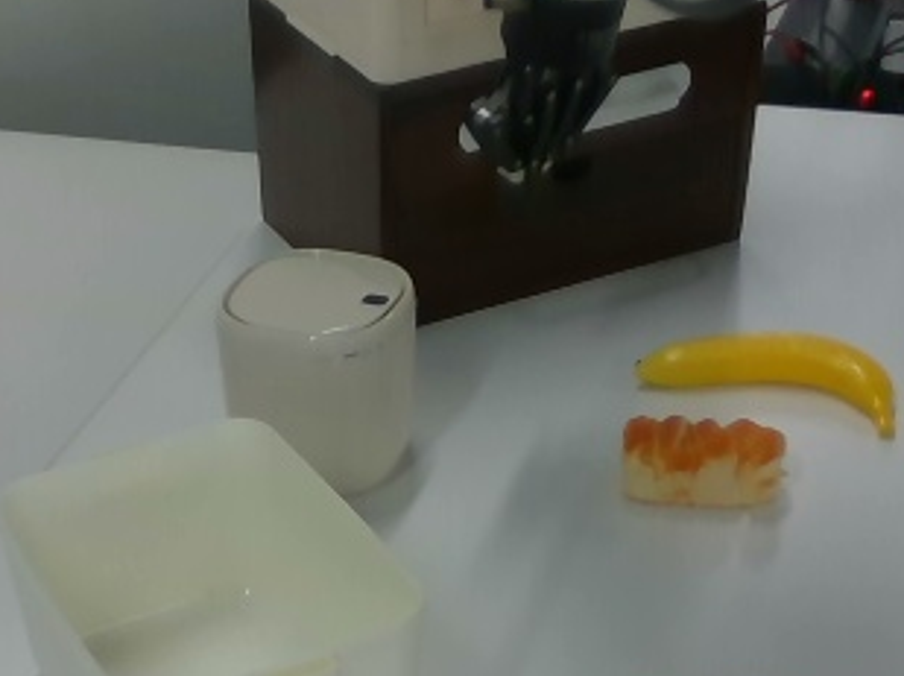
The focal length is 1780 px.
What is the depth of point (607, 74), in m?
1.21
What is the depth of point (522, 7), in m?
1.12
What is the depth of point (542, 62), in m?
1.15
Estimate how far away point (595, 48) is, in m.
1.13
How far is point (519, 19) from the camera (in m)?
1.13
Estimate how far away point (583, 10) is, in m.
1.10
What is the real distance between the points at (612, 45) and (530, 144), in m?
0.09
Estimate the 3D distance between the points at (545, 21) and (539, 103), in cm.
7.0
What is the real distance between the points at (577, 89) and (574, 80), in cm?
0.6
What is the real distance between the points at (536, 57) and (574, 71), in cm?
5.2
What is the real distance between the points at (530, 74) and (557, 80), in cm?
2.4
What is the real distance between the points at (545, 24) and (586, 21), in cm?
2.5
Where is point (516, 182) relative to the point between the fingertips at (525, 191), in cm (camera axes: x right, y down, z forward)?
-0.9, -0.2, -1.9
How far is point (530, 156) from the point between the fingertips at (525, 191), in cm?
4.6
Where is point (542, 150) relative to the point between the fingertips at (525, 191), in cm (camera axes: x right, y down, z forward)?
0.5, -1.9, -4.3
